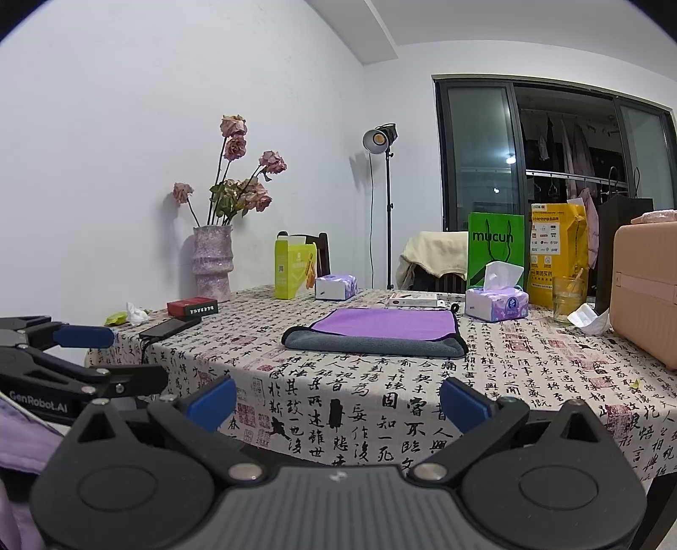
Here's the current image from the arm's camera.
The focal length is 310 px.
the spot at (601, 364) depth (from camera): 1 ft.
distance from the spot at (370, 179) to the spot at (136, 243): 6 ft.
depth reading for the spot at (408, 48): 7 ft.
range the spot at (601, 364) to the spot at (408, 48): 9 ft.
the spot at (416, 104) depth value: 7 ft.
